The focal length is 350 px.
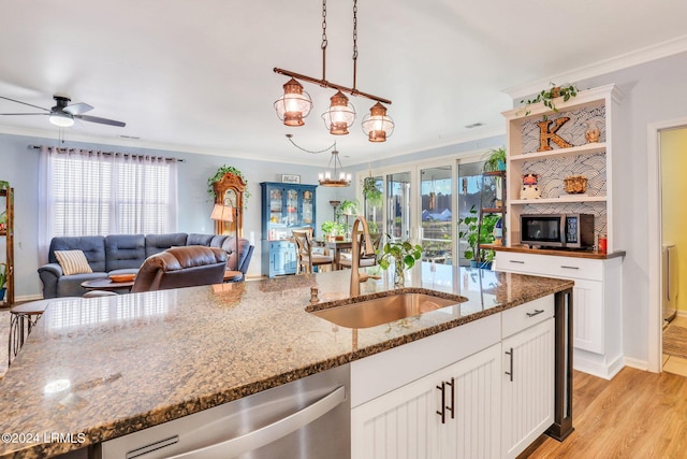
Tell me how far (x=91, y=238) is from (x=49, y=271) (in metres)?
0.92

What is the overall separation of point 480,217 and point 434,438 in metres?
3.68

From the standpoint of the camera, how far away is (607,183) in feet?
9.62

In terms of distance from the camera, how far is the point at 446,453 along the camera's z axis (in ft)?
4.25

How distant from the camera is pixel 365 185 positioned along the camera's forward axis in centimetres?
757

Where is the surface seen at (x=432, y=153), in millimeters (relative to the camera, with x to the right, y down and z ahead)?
(1603, -1380, 6344)

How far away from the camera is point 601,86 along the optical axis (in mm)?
2982

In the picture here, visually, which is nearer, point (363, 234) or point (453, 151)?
point (363, 234)

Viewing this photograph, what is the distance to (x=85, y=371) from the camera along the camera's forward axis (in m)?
0.84

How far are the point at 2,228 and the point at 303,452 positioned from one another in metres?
6.16

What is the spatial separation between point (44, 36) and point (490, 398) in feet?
12.3

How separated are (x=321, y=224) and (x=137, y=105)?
4.74 metres

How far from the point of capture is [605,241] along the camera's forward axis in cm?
292

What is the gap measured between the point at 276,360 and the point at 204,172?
658 cm

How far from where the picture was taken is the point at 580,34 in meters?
2.62

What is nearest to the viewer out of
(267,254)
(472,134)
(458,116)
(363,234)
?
(363,234)

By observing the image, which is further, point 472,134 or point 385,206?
point 385,206

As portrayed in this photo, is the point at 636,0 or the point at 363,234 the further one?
the point at 636,0

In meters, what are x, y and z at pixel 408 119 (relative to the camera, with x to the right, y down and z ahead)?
(0.89, -1.50, 4.82)

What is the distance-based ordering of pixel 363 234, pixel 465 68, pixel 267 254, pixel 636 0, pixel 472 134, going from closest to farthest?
pixel 363 234, pixel 636 0, pixel 465 68, pixel 472 134, pixel 267 254

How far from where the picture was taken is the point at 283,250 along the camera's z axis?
23.7 feet

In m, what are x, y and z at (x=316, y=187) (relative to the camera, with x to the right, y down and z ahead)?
(-0.62, -0.95, 7.96)

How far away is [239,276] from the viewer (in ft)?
15.0
